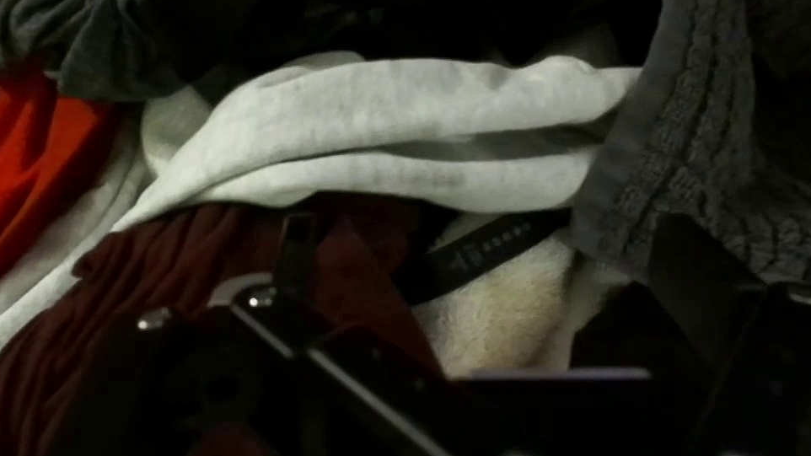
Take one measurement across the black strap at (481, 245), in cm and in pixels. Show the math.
Real size ≈ 1.6 cm
Edge pixels: (474, 229), (493, 268)
Size in the image = sqrt((493 - 474)^2 + (268 - 229)^2) = 43 px
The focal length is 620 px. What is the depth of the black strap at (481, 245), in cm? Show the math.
Depth = focal length * real size / size in the image = 620 * 1.6 / 43 = 23.1 cm
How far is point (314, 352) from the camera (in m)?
0.093
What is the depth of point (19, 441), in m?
0.190
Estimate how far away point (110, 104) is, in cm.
27.2
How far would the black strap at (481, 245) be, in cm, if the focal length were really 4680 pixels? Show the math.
Depth = focal length * real size / size in the image = 4680 * 1.6 / 43 = 174.1 cm
